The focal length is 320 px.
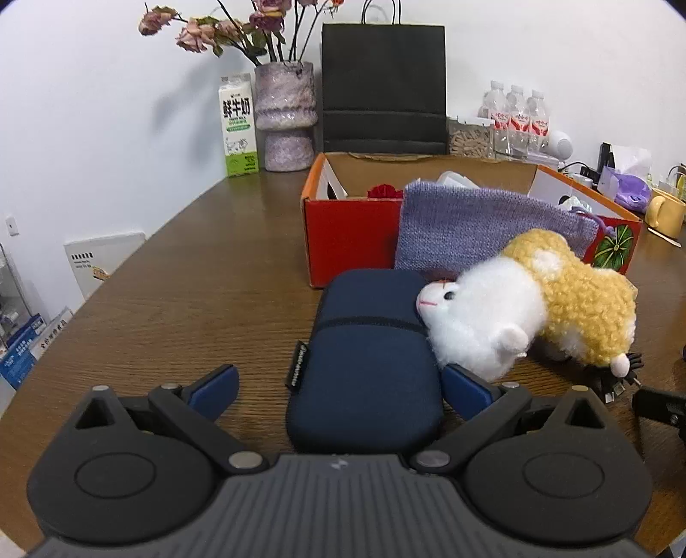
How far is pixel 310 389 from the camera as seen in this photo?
0.453 ft

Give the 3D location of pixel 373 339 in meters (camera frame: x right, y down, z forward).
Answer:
(0.017, 0.026, 0.159)

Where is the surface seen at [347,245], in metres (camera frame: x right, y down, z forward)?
(0.005, -0.029, 0.227)

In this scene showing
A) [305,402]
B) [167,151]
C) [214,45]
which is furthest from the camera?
[167,151]

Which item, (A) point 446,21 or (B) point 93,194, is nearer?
(A) point 446,21

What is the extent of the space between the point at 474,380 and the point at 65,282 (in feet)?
4.694

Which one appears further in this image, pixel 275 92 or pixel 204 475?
pixel 275 92

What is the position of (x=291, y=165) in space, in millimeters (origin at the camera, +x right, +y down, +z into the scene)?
(-103, -258, 642)

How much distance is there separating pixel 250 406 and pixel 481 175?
41.9 cm

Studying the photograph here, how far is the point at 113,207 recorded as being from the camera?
79.5 cm

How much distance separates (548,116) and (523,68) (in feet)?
0.452

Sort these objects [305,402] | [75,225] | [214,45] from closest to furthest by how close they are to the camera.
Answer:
[305,402]
[214,45]
[75,225]

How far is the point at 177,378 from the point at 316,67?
705 mm

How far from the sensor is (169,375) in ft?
0.578

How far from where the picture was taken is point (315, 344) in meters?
0.163

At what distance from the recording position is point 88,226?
0.824 m

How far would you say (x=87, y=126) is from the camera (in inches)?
25.48

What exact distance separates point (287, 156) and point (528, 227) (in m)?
0.561

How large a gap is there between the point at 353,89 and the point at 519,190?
0.377 m

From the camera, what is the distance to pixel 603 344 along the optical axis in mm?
123

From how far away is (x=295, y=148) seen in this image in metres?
0.625

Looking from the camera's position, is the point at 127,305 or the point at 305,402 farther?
the point at 127,305

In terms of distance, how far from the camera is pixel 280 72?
52.2 cm
